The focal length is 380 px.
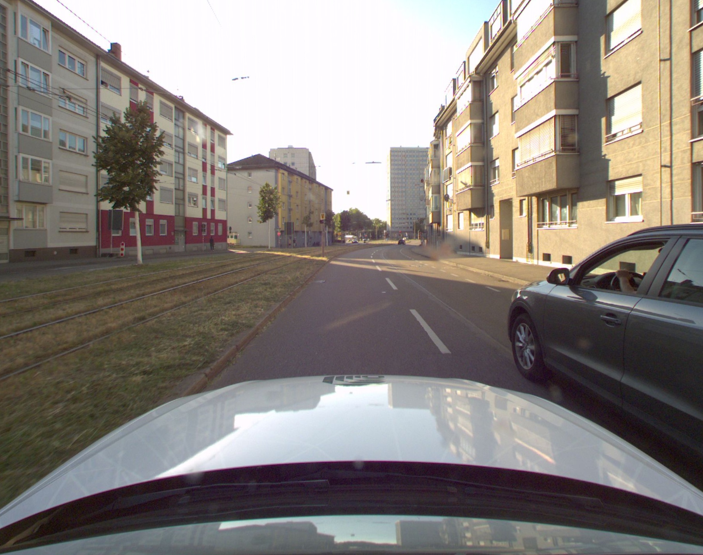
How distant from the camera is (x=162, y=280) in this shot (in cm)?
1331

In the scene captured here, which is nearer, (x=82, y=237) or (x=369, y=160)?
(x=82, y=237)

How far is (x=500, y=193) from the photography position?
69.9 ft

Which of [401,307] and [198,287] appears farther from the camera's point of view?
[198,287]

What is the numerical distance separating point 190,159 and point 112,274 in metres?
30.0

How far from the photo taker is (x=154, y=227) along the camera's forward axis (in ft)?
115

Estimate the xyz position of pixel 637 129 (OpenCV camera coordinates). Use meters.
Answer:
(8.56, -4.38, 10.91)

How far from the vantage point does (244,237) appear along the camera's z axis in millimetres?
69979

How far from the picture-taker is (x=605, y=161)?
12237 millimetres

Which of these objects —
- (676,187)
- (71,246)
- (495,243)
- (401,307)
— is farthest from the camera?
(71,246)

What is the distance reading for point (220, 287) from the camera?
1100cm

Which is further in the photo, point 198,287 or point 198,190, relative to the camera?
point 198,190

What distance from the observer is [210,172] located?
4523cm

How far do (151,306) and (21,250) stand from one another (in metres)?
20.8

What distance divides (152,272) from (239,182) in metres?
57.3

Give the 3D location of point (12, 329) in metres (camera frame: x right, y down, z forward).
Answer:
(-5.57, 0.82, 6.29)

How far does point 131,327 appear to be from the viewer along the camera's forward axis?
6.15 meters

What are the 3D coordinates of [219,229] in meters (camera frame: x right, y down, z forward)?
(-17.25, -6.36, 48.68)

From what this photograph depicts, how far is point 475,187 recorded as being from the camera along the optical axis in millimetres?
23900

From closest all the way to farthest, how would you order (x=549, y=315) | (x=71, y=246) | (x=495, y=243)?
(x=549, y=315), (x=495, y=243), (x=71, y=246)

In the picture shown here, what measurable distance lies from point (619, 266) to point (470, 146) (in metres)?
23.1

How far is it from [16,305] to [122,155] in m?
10.9

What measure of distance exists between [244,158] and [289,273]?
64853 mm
